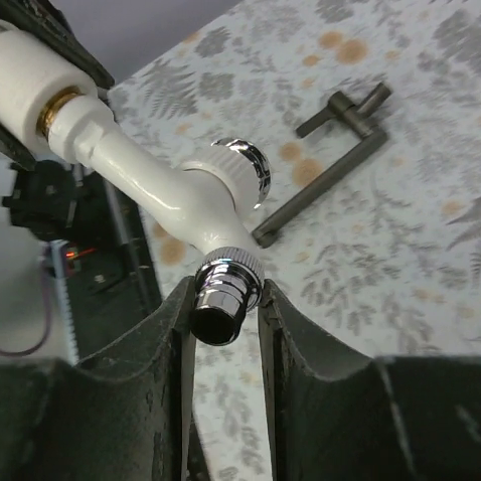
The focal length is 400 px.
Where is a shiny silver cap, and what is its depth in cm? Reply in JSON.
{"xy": [229, 277], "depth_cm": 12.6}
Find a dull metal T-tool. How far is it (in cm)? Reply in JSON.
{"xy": [341, 109], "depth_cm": 46.3}
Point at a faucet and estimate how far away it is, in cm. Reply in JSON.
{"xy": [30, 89], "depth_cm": 13.7}
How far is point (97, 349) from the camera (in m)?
0.518
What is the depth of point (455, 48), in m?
0.460
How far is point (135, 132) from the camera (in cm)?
63.3
